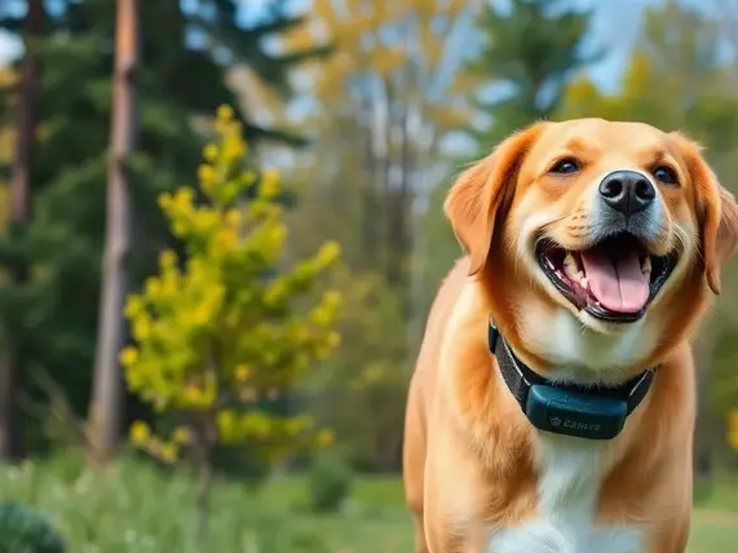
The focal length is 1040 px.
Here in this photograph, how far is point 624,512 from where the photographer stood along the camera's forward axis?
2.93m

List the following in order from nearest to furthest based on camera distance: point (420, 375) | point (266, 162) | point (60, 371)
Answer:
point (420, 375), point (60, 371), point (266, 162)

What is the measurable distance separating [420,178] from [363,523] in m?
14.5

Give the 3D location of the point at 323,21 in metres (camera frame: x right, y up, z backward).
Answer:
(-1.04, 5.87, -23.89)

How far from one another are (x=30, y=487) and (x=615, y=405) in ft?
25.9

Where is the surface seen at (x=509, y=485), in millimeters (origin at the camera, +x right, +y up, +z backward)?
(403, -595, -2971)

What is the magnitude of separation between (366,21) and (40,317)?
476 inches

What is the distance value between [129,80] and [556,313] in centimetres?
993

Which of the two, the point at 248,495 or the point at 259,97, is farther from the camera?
the point at 259,97

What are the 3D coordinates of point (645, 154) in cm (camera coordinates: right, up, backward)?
(78, 34, -288)

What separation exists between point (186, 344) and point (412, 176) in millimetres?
17883

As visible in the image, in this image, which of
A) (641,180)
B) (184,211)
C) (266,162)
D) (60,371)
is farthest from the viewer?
(266,162)

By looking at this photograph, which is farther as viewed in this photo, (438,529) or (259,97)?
(259,97)

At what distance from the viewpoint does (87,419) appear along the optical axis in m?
15.4

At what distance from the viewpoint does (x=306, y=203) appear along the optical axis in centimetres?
2760

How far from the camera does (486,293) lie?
9.90 ft

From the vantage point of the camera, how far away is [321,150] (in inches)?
1056

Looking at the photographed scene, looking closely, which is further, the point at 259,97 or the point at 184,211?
the point at 259,97

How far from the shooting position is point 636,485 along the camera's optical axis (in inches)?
116

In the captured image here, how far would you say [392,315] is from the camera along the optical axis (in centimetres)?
2388

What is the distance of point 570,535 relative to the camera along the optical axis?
292cm

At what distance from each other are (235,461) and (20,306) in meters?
3.84

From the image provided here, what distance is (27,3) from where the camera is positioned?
1480cm
